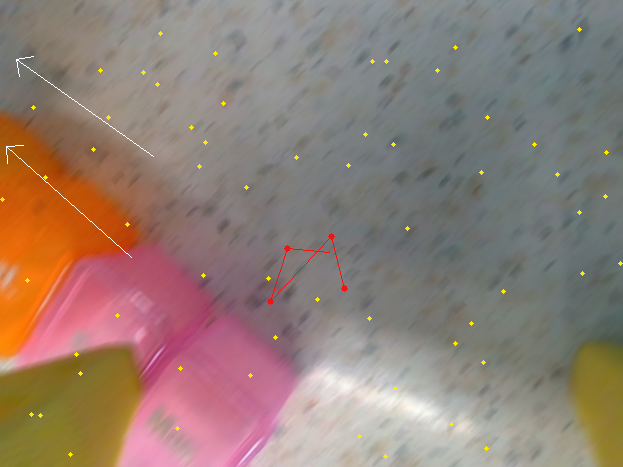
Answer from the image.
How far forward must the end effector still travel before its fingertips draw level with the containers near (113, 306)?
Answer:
Approximately 0.8 centimeters
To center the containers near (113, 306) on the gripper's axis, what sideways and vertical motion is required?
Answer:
Left by 5.4 centimeters; up by 0.9 centimeters
